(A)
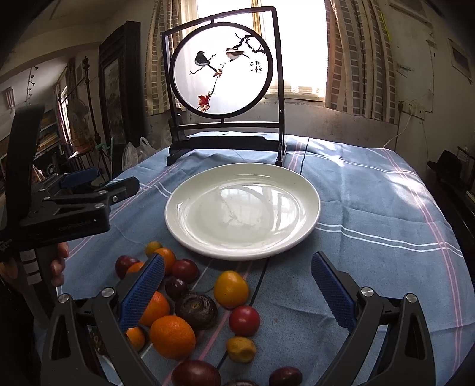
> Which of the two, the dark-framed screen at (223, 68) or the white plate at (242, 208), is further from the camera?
dark-framed screen
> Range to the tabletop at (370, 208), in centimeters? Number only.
28.8
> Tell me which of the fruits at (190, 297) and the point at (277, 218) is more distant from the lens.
point at (277, 218)
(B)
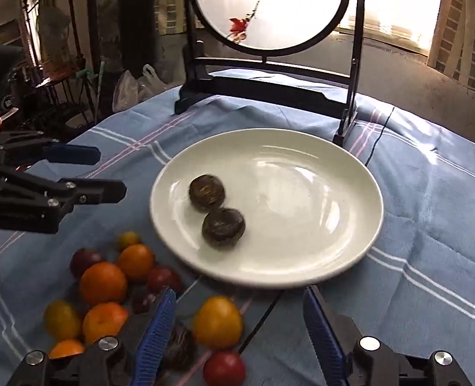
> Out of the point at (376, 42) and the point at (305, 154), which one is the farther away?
point at (376, 42)
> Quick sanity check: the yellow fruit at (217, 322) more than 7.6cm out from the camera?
Yep
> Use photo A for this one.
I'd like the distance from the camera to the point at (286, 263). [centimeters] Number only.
21.8
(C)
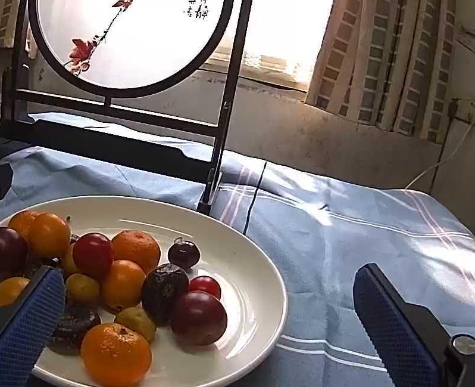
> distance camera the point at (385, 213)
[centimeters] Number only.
59.8
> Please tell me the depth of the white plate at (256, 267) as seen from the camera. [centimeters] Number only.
33.2
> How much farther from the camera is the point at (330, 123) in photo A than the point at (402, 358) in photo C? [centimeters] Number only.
85.6
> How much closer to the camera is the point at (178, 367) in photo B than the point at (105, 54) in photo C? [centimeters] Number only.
29.0
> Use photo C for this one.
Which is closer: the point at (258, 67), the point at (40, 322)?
point at (40, 322)
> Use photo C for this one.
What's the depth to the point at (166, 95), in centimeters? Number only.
117.5
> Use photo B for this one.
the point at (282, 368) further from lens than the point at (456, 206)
Nope
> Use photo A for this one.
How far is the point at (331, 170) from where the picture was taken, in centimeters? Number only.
41.9
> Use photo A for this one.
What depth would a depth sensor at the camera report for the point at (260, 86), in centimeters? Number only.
40.6
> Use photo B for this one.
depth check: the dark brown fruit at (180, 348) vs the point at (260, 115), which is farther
point at (260, 115)
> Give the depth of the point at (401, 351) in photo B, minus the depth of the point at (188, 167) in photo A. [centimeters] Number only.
-30.9
